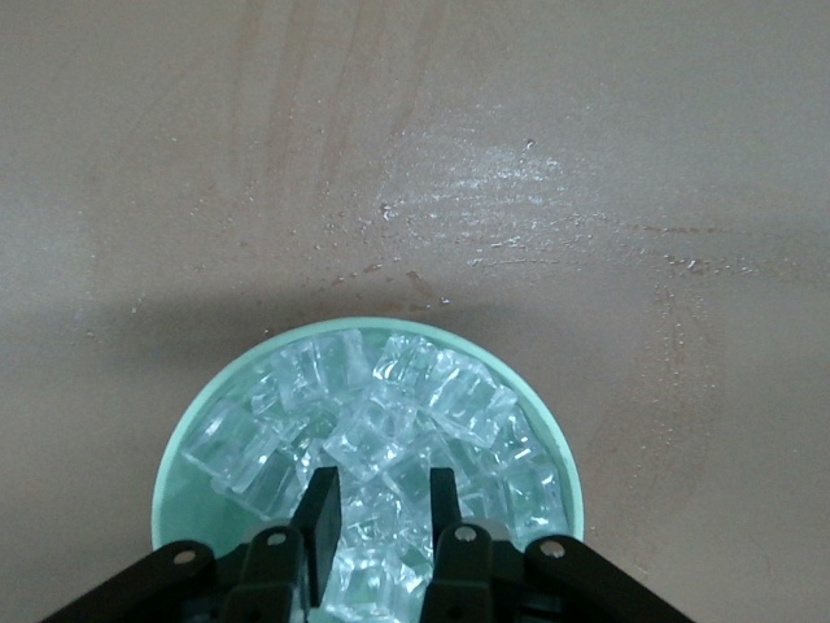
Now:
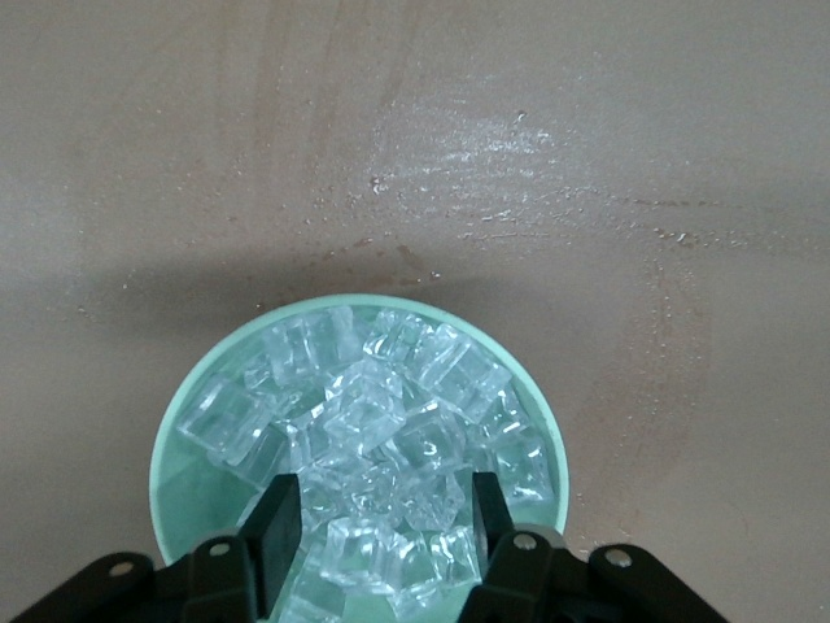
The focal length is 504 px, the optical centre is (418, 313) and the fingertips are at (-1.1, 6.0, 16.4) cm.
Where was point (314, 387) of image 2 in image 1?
[322, 412]
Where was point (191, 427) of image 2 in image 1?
[196, 453]
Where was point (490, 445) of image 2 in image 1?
[501, 473]
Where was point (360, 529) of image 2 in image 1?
[366, 561]
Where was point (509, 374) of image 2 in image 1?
[520, 399]
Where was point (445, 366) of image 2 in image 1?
[455, 391]
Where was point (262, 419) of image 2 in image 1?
[269, 445]
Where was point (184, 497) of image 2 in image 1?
[187, 526]
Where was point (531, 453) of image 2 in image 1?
[543, 481]
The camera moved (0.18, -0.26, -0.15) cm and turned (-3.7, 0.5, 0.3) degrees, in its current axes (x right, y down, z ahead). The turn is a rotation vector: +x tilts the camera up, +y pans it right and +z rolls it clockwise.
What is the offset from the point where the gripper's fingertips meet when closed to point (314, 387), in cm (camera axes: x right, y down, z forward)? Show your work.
Same point in image 1: (322, 412)
Lens distortion: small
Corrected for the turn = (322, 412) rotated by (3.7, -0.5, -0.3) degrees = (319, 379)
Disparity in y = 379 - 387 = -8 px, too small to triangulate
Depth ≈ 17.0 cm
Right of the camera = (x - centre x) × depth / focal length = (314 - 418) × 17.0 / 504 = -3.5 cm
Down from the camera = (y - centre y) × depth / focal length = (387 - 313) × 17.0 / 504 = 2.5 cm
Offset = (right, down, depth) - fingertips = (-3.5, 2.5, 17.0) - (-1.1, 6.0, 16.4) = (-2.4, -3.5, 0.6) cm
Would the fingertips close on that exact spot? no
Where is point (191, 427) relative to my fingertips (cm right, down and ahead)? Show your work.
Same point in image 1: (196, 453)
Lens distortion: small
Corrected for the turn = (196, 453) rotated by (3.7, -0.5, -0.3) degrees = (195, 420)
Disparity in y = 420 - 427 = -7 px, too small to triangulate
Depth ≈ 16.0 cm
Right of the camera = (x - centre x) × depth / focal length = (191 - 418) × 16.0 / 504 = -7.2 cm
Down from the camera = (y - centre y) × depth / focal length = (427 - 313) × 16.0 / 504 = 3.6 cm
Offset = (right, down, depth) - fingertips = (-7.2, 3.6, 16.0) - (-1.1, 6.0, 16.4) = (-6.1, -2.4, -0.4) cm
Would the fingertips close on that exact spot? no
